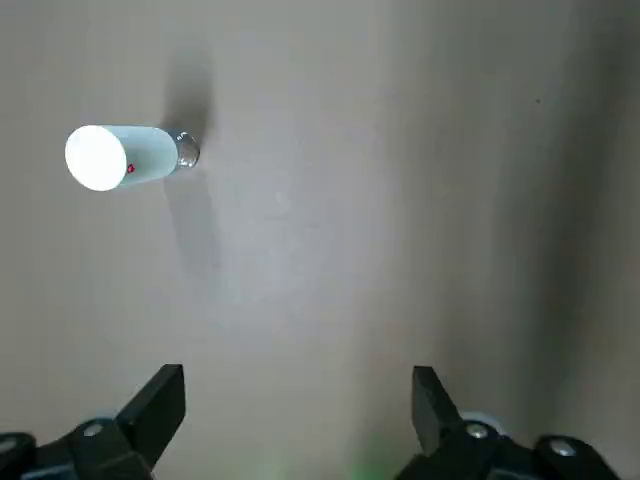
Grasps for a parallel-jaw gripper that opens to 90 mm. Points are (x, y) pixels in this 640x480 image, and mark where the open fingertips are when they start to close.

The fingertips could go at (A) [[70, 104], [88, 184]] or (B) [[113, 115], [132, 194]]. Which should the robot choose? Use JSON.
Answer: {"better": "B", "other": "slips"}

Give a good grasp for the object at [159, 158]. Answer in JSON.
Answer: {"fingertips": [[106, 114], [123, 197]]}

